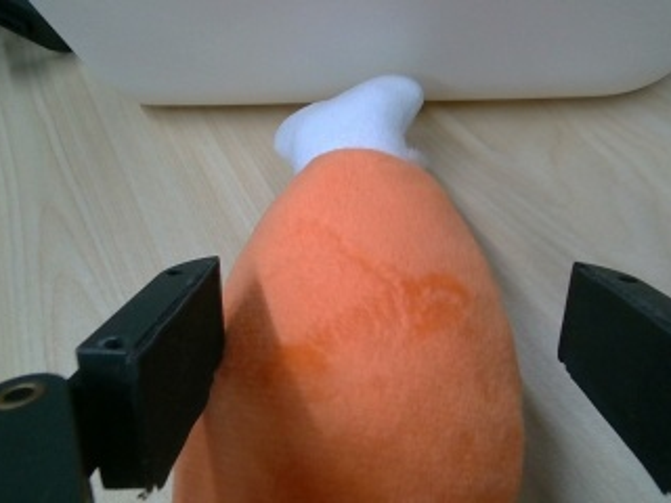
the spot at pixel (139, 418) ↔ the bin near (376, 42) distance: 136 mm
far object the plush drumstick near (376, 338) vs the bin near (376, 42): The bin
farther target (the spot at pixel (183, 256), the spot at pixel (193, 277)): The spot at pixel (183, 256)
foreground pick, the spot at pixel (30, 252) vs the spot at pixel (139, 418): The spot at pixel (139, 418)
the spot at pixel (164, 164) camera depth: 197 mm
